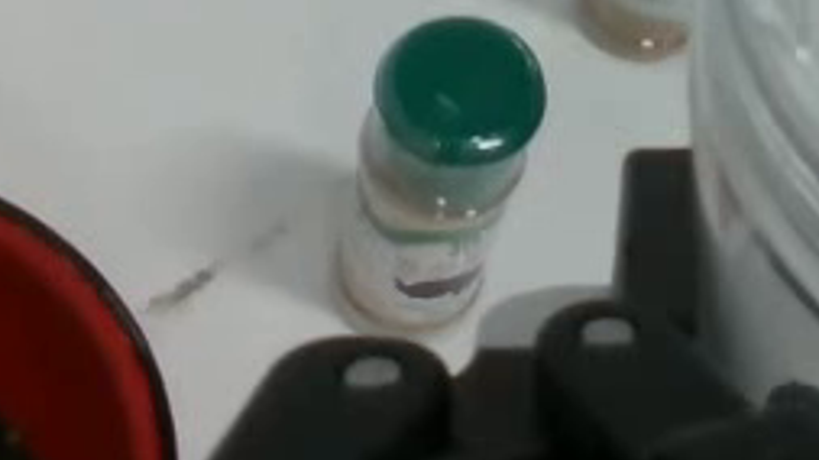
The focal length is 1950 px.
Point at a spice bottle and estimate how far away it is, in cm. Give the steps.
Location: (454, 118)
Endpoints: (359, 153), (509, 192)
Apparent size = sqrt((509 - 359)**2 + (192 - 153)**2) = 155 px
True size ~ 3.4 cm
Depth = focal length * true size / apparent size = 1950 * 3.4 / 155 = 42.8 cm
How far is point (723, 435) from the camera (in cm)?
12.1
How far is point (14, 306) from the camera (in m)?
0.43
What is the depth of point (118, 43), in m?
0.52
